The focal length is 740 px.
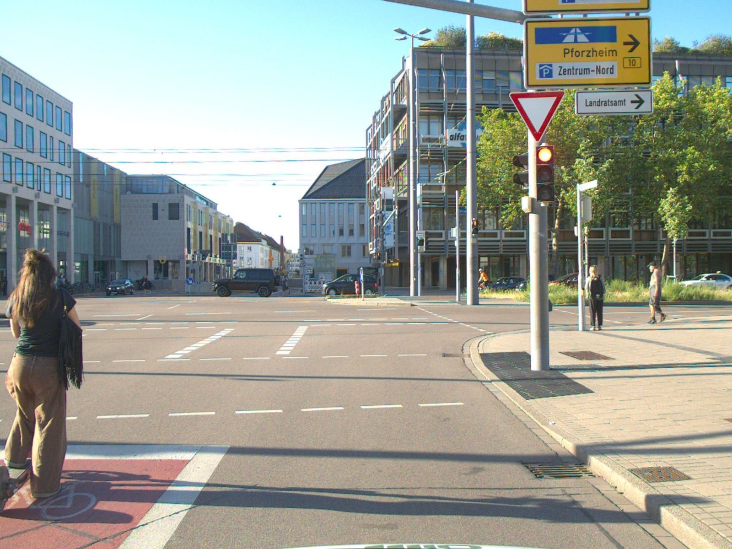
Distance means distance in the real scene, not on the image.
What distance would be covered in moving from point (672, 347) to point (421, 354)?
4.72 meters

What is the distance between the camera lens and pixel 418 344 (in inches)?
590

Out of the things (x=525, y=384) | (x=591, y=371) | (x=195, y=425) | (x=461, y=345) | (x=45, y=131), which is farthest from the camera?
(x=45, y=131)

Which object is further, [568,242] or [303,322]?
[568,242]

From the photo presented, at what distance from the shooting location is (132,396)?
886cm

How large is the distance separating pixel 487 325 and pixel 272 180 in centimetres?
1912

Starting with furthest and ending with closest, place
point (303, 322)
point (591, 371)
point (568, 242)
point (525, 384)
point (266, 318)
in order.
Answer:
1. point (568, 242)
2. point (266, 318)
3. point (303, 322)
4. point (591, 371)
5. point (525, 384)

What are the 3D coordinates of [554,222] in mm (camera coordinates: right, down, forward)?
(17137, -4489, 66729)

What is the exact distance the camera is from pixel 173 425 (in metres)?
7.24

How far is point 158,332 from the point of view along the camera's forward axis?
60.4 ft

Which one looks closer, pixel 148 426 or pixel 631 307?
pixel 148 426

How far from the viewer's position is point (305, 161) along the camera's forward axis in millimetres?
37090

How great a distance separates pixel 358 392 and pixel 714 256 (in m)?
75.9

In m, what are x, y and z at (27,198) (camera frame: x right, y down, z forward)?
(-33.68, -7.18, 74.28)

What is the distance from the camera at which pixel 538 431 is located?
7.11 m

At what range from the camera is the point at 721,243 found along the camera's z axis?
68.3 m

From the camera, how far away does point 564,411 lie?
313 inches

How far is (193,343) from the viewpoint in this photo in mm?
15528

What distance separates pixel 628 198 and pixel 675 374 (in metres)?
52.6

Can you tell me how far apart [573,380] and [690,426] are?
3.11m

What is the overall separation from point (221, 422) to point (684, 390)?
17.9ft

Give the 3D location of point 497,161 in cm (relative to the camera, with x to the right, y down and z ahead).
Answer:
(1032, -845, 5771)

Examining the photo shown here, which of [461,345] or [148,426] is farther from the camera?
[461,345]
